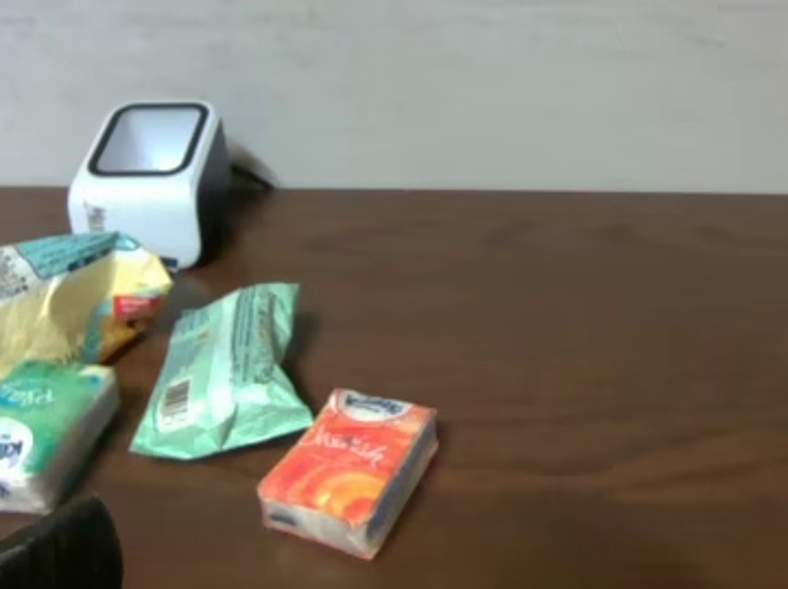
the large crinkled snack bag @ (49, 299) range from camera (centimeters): 35.7
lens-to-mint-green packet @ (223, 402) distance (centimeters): 32.8
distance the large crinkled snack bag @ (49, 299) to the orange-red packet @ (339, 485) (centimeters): 19.1
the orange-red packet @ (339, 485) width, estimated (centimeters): 5.3
